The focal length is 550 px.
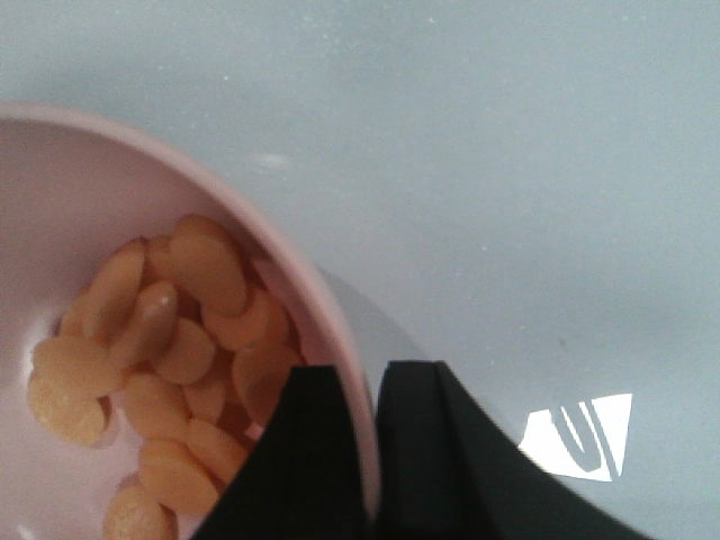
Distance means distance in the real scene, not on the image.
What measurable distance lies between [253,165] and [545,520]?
0.115 metres

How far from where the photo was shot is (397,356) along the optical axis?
0.152 metres

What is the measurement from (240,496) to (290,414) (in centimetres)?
2.1

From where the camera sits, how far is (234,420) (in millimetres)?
144

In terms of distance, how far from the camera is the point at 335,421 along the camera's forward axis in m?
0.094

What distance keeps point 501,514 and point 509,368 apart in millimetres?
81

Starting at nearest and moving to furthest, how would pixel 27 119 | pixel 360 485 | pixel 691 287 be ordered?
pixel 360 485 → pixel 27 119 → pixel 691 287

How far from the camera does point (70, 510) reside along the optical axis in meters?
0.154

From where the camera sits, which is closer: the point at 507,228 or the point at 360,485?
the point at 360,485

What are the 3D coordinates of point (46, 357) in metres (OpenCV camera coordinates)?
(-0.082, 0.026, 0.148)

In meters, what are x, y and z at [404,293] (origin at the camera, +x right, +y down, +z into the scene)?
(0.013, 0.010, 0.149)

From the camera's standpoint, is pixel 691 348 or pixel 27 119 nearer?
pixel 27 119

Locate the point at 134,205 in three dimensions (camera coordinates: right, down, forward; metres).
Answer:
(-0.052, -0.012, 0.131)

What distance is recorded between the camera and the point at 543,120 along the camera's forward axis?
5.41 inches

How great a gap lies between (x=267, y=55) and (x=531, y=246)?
85 millimetres

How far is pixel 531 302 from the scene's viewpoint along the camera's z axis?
0.142m

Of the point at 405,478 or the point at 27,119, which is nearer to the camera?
the point at 405,478

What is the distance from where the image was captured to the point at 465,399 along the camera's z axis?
0.098 meters

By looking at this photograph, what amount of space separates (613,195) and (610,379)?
0.152ft

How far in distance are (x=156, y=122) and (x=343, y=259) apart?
0.216 feet

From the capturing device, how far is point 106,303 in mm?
140

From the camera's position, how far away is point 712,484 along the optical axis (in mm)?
139

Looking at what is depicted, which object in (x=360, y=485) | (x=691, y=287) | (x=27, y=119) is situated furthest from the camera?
(x=691, y=287)
